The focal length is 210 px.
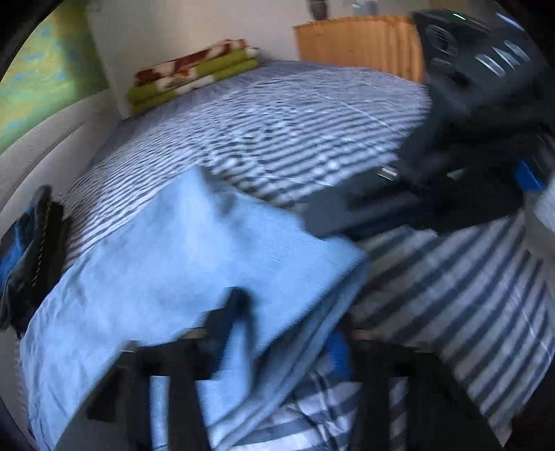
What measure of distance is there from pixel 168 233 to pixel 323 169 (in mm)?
184

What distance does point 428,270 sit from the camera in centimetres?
15.1

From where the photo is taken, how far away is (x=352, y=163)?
9.50 inches

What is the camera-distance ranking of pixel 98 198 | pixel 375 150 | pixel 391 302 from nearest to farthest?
pixel 391 302, pixel 375 150, pixel 98 198

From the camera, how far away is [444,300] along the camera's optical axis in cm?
13.2

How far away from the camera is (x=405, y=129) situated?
0.908 ft

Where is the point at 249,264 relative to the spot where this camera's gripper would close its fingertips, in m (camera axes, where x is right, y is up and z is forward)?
(-0.018, 0.018, 0.012)

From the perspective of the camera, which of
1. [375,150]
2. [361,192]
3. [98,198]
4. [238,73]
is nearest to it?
[361,192]

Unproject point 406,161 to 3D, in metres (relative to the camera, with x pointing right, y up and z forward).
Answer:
(0.061, 0.037, 0.084)

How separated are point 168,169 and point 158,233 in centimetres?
17.8

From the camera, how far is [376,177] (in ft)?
0.315

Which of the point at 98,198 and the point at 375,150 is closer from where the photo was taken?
the point at 375,150

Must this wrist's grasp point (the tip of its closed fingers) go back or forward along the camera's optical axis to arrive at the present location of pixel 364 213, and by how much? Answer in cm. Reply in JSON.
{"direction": "back", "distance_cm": 2.5}

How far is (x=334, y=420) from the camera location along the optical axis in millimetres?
100

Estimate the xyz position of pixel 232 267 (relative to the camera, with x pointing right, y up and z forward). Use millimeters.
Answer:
(-31, -20, 148)

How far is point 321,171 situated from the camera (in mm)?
242

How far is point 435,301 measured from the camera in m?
0.134

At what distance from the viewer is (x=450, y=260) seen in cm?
15.0

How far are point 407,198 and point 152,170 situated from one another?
392 mm

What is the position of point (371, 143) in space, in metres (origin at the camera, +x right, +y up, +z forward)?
(0.134, 0.136, 0.265)

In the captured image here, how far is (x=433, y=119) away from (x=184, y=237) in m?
0.193

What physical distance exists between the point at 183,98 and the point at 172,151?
832 mm

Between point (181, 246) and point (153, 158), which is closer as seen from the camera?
point (181, 246)

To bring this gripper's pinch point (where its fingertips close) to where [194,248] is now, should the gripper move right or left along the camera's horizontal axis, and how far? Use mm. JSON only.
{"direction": "left", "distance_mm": 67}

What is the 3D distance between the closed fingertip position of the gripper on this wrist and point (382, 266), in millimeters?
95

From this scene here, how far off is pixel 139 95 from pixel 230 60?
1.984 feet

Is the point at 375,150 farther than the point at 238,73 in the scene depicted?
No
